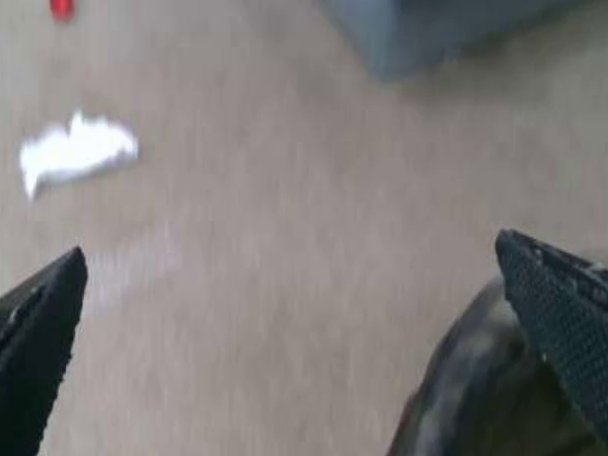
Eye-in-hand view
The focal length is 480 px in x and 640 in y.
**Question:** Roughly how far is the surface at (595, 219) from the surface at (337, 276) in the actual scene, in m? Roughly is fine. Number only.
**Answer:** 0.32

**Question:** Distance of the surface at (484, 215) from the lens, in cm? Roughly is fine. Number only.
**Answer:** 56

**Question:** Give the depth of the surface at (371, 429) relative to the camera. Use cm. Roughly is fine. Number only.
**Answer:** 42

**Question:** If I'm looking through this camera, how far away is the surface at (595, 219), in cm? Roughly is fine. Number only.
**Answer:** 59

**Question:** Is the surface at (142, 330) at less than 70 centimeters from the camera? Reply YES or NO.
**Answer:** YES.

